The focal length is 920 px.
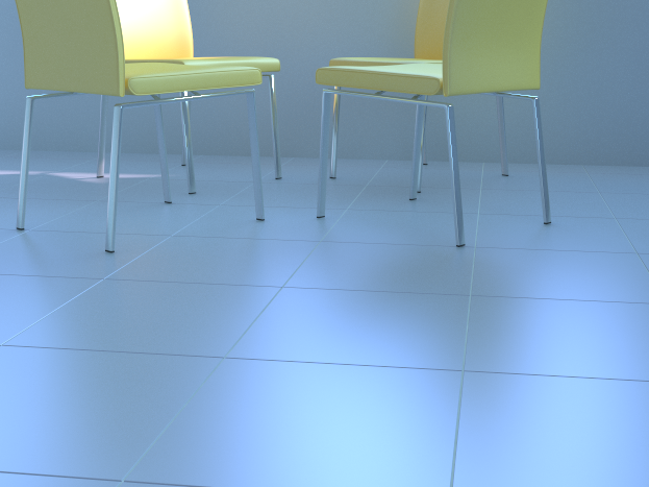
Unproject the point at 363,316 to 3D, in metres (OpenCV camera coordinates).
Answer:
(0.07, 0.12, 1.57)

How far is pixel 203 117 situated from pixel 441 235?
158 centimetres

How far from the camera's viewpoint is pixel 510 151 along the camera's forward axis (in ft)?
10.9

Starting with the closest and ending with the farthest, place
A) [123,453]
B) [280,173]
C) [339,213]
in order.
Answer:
1. [123,453]
2. [339,213]
3. [280,173]

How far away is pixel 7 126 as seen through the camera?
12.0 feet

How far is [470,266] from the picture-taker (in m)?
1.89

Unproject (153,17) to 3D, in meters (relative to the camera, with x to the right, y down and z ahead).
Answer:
(-0.55, -0.73, 3.01)

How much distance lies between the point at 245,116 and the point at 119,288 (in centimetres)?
182

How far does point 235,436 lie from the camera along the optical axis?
1110 millimetres

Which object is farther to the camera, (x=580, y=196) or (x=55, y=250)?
(x=580, y=196)

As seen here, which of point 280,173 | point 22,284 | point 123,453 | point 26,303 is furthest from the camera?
point 280,173

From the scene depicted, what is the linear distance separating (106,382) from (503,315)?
2.21 feet

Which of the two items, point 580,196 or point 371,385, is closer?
point 371,385

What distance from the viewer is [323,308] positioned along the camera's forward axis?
1615mm

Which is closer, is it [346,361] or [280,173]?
[346,361]

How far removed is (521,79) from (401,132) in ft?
4.04

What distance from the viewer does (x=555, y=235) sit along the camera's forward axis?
218cm

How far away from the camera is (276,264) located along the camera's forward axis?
1.92 metres

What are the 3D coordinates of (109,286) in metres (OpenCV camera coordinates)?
(-0.40, 0.08, 1.76)

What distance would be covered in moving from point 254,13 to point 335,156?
0.75 meters

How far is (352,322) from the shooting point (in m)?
1.53

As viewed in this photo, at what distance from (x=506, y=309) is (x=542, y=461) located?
0.59 meters

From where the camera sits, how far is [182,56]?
3.11 m
